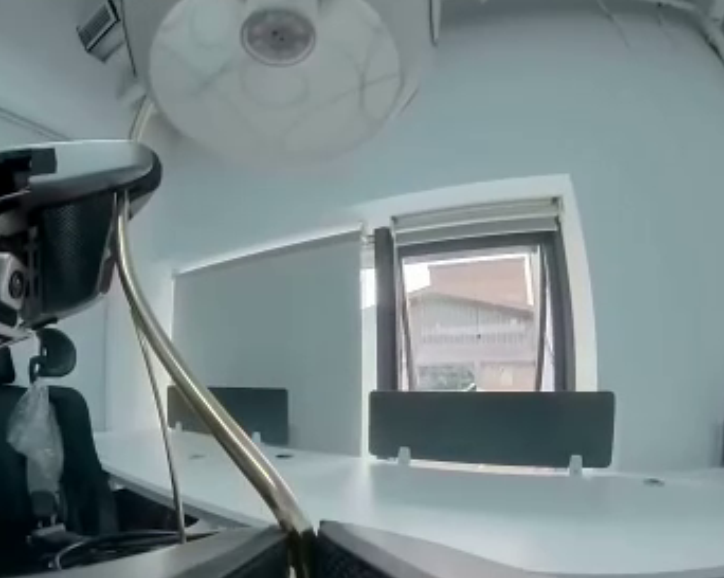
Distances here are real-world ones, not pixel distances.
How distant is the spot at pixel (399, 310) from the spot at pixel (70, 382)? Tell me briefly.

About 167.3 cm.

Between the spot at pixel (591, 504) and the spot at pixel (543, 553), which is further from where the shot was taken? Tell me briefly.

Probably the spot at pixel (591, 504).

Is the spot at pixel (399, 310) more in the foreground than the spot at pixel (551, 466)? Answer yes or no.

No

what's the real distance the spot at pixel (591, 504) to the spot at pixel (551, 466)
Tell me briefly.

The distance is about 26.2 cm.

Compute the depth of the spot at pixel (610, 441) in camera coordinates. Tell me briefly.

Roughly 77.6 cm from the viewpoint.

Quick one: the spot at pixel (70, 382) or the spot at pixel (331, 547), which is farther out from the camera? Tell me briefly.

The farther one is the spot at pixel (70, 382).

